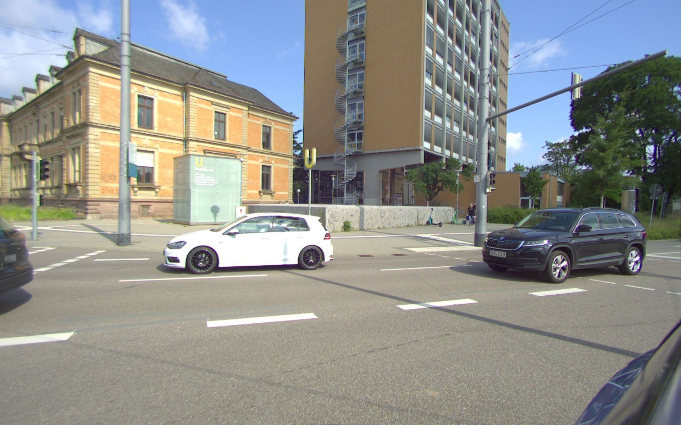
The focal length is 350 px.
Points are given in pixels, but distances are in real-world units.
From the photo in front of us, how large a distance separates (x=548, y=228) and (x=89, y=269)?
1069cm

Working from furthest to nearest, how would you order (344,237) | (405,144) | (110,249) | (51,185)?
(405,144), (51,185), (344,237), (110,249)

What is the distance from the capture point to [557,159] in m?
75.8

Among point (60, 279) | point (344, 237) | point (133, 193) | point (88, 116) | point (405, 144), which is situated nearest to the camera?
point (60, 279)

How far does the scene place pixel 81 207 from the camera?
24265 millimetres

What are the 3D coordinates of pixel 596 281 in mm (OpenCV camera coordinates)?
(5839, 1565, 7888)

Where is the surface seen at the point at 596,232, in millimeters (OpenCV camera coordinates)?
(5998, 534, 8115)

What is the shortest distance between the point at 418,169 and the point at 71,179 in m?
31.0

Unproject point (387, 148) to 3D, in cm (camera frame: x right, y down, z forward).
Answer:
(606, -681, 4144)

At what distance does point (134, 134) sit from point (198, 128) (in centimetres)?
500

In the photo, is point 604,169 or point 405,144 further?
point 405,144

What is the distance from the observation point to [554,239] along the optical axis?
7.68 m

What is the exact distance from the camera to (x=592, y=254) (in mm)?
8156

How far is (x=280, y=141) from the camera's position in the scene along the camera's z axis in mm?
38679

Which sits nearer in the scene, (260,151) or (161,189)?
(161,189)

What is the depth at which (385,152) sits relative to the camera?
42.1m

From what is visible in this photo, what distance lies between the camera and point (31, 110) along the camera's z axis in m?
35.6

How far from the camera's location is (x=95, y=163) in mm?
24897

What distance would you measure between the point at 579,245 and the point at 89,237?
17197 millimetres

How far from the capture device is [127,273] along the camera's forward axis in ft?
25.2

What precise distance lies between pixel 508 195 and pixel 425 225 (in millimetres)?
18777

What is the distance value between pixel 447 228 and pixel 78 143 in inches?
1024

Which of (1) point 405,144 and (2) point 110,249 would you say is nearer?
(2) point 110,249
